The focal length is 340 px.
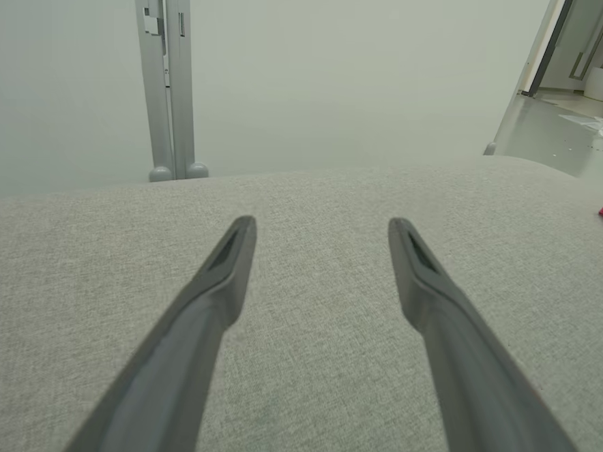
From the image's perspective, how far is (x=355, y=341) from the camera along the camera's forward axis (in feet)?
0.61

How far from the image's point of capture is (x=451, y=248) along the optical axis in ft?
0.88

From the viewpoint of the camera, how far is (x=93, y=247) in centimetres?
22.5

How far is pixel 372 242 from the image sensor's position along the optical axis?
263 millimetres

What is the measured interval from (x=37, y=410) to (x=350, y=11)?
0.72 metres

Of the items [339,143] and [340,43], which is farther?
[339,143]

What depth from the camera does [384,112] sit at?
0.80 m

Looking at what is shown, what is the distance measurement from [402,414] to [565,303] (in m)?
0.17

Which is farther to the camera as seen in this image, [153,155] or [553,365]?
[153,155]

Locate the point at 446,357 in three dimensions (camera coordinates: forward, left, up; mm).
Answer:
(65, -28, -26)

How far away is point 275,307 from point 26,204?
225 millimetres

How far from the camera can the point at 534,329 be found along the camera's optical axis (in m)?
0.21

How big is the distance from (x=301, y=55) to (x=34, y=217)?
0.54 metres

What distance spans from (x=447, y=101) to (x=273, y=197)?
77.3 cm

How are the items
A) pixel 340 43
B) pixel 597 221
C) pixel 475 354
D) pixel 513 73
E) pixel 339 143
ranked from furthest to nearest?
1. pixel 513 73
2. pixel 339 143
3. pixel 340 43
4. pixel 597 221
5. pixel 475 354

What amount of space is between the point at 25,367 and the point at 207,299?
0.457ft

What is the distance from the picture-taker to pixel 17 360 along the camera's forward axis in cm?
15.5

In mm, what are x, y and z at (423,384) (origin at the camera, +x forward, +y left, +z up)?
(169, -62, -80)

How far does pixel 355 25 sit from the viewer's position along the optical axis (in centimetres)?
64.1

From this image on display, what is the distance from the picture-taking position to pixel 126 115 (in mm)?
551

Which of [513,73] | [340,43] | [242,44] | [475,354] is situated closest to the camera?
[475,354]

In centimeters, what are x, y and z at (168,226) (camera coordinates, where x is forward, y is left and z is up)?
(25.4, 10.0, 0.0)

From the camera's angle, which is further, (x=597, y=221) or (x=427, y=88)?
(x=427, y=88)
